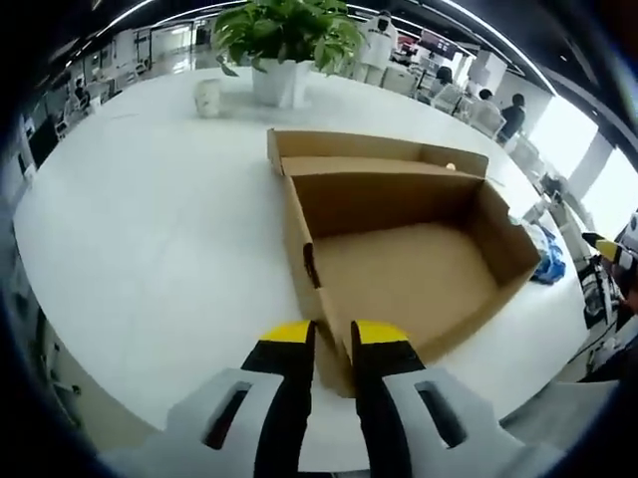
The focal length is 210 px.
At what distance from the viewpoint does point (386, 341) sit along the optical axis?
3.30 inches

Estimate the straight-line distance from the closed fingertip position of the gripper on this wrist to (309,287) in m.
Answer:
0.019

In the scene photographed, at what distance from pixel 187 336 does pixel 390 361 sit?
0.173 meters

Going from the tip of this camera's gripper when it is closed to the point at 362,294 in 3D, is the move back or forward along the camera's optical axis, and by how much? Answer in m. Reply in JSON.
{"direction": "forward", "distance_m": 0.071}

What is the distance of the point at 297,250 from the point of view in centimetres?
15.3

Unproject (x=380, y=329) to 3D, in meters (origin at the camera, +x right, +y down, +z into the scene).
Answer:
(0.026, 0.049, 0.095)

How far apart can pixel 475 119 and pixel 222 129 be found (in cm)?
317.7

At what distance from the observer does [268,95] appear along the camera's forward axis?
1.377ft

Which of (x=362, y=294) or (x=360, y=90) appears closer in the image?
(x=362, y=294)

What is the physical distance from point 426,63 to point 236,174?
3.543 meters

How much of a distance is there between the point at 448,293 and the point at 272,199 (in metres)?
0.242

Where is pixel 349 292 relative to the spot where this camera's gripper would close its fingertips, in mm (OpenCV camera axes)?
(23, 8, 70)

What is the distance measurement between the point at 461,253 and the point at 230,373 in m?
0.305

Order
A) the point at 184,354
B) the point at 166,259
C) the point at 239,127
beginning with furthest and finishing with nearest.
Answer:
the point at 239,127 → the point at 166,259 → the point at 184,354

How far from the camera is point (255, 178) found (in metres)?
0.275

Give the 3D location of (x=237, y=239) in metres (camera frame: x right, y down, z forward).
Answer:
(-0.097, 0.010, 0.214)

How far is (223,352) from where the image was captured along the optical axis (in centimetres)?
14.3

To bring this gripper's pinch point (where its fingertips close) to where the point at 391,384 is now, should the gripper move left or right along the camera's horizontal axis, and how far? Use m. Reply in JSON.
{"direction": "right", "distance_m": 0.024}

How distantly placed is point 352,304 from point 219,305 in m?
0.124

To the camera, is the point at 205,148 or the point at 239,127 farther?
the point at 239,127

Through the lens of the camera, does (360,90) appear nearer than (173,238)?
No

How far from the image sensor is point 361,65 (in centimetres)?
200.8

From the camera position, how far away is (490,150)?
2.335 feet

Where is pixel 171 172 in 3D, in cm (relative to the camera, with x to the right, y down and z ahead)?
(-24.3, -9.0, 25.4)

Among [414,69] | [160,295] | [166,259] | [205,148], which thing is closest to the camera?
[160,295]

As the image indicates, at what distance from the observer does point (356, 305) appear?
18.7 centimetres

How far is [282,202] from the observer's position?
10.13 inches
